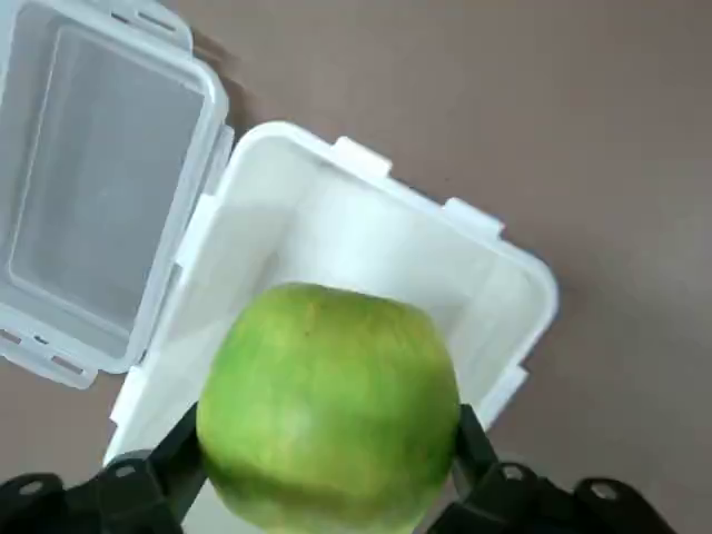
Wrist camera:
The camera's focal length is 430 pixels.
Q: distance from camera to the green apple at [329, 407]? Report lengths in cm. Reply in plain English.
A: The green apple at [329, 407] sits 10.7 centimeters from the camera.
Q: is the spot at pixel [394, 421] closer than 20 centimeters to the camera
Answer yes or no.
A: yes
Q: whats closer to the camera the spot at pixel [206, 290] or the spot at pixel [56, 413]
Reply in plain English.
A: Comparing how far the spot at pixel [206, 290] and the spot at pixel [56, 413] are from the camera, the nearer is the spot at pixel [206, 290].
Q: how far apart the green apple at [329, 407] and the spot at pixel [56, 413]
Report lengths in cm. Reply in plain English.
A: The estimated distance from the spot at pixel [56, 413] to the green apple at [329, 407] is 35.6 centimeters.
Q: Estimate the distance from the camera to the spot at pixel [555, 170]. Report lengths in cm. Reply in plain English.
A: In this image, the depth of the spot at pixel [555, 170] is roughly 25.8 centimeters.
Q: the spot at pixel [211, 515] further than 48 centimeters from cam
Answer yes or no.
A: no
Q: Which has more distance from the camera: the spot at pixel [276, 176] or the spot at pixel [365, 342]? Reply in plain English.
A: Of the pair the spot at pixel [365, 342] and the spot at pixel [276, 176], the one farther out is the spot at pixel [276, 176].
